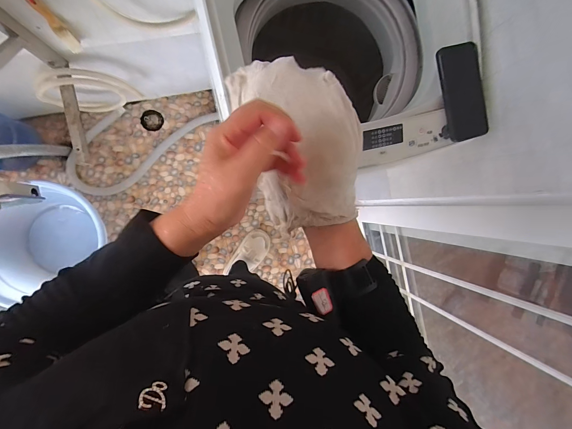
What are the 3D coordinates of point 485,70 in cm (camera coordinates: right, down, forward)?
(38.2, -27.6, 54.8)

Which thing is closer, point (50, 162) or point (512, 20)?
point (512, 20)

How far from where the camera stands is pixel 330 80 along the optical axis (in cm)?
33.2

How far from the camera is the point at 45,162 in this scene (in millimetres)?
1238

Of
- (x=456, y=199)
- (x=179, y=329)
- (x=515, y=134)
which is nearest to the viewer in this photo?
(x=179, y=329)

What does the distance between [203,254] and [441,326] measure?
128.8cm

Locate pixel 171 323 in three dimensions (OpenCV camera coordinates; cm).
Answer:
(-8.7, 8.3, 21.7)

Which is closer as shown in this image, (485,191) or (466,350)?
(485,191)

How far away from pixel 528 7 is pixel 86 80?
45.13 inches

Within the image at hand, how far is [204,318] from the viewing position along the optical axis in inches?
9.09

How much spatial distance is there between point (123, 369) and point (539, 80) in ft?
2.25

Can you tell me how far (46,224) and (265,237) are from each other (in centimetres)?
94.8

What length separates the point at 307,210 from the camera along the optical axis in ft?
1.11

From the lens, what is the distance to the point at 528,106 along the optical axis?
0.50 metres

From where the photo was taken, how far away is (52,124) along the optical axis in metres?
1.21

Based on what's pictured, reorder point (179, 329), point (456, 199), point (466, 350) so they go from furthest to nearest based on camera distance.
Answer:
1. point (466, 350)
2. point (456, 199)
3. point (179, 329)

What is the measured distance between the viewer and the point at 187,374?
186mm

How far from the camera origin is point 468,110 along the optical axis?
1.819 feet

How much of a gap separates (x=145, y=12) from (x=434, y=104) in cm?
74.3

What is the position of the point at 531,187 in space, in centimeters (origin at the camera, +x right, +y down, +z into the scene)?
(45.0, -5.0, 52.6)

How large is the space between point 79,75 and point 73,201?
50.9 centimetres

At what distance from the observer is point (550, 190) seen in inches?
19.98

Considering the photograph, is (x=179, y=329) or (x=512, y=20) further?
(x=512, y=20)
